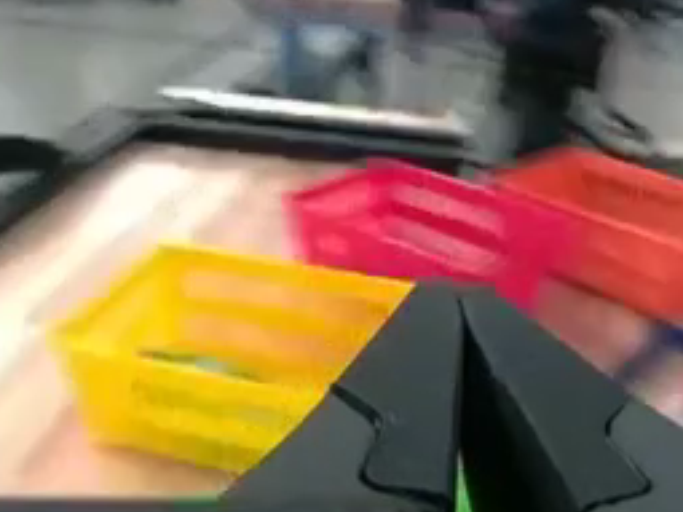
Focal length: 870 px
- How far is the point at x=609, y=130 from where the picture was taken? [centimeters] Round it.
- Close to 72 centimeters.
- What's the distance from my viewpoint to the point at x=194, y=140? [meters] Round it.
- 0.84 meters.
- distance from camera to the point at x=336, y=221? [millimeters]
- The depth is 561 millimeters.
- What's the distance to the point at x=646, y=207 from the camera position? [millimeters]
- I'd say 629 millimeters.
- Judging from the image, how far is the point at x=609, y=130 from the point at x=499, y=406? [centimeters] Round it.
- Looks like 69 centimeters.
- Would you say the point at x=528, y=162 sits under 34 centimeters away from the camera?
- no
